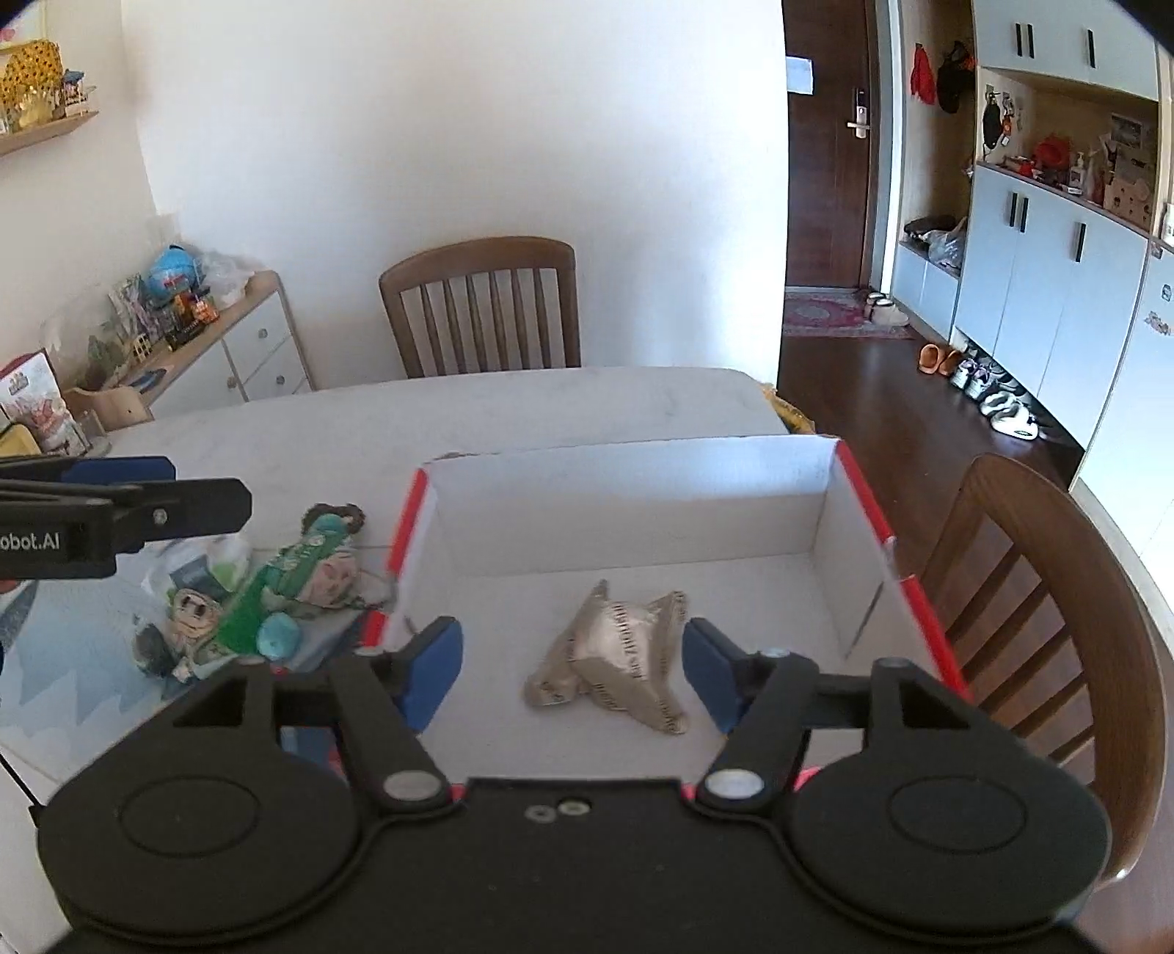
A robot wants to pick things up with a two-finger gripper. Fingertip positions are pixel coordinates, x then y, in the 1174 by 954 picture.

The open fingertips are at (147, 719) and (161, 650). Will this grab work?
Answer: No

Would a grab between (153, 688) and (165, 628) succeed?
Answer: Yes

